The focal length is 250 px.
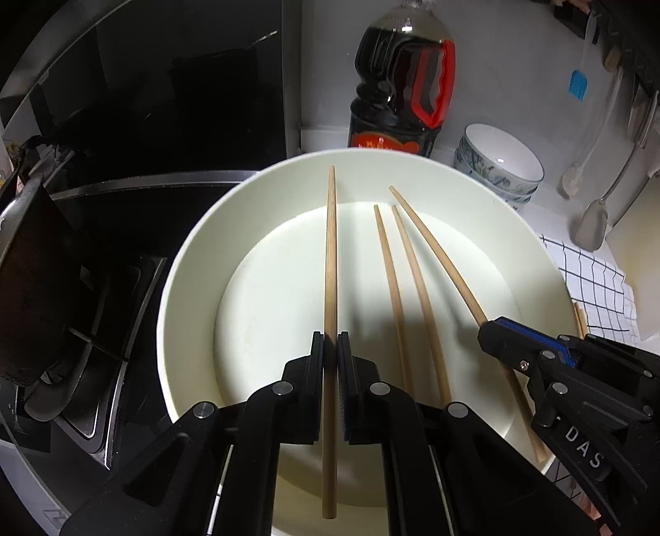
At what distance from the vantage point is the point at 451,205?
222 mm

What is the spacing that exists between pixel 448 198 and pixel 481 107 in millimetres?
179

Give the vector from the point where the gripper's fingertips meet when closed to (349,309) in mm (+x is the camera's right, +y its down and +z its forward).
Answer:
(14, -10, 54)

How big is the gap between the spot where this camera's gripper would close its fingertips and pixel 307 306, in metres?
0.058

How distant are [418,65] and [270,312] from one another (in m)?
0.246

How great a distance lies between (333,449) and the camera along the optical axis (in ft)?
0.325

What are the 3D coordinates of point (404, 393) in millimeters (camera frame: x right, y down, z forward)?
(25, 40, 76)

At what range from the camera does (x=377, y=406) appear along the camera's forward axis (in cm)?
7.4

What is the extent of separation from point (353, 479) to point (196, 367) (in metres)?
0.120

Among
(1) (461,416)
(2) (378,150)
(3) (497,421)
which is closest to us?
(1) (461,416)

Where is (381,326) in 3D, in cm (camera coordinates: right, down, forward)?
(3.8, 3.7, 17.9)

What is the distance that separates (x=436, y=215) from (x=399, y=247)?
6.3 cm

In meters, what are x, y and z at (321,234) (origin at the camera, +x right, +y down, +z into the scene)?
(-0.007, -0.036, 0.220)

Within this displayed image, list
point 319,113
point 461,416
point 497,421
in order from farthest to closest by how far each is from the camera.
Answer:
point 319,113, point 497,421, point 461,416

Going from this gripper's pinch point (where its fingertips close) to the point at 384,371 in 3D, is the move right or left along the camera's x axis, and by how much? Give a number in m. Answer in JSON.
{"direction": "right", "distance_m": 0.037}

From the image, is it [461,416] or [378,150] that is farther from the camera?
[378,150]

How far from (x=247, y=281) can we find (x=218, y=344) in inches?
2.14

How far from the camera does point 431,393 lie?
0.501 ft

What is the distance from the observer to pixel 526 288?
0.590 feet

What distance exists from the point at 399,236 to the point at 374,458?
18.2cm

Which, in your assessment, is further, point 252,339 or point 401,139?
point 401,139

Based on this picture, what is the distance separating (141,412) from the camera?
0.486 feet

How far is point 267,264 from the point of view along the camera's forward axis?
0.201 meters

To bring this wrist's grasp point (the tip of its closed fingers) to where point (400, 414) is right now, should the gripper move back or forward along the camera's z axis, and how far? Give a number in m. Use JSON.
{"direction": "back", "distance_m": 0.064}

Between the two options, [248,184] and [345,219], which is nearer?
[248,184]

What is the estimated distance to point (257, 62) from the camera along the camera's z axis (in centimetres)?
17.7

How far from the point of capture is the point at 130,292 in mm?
201
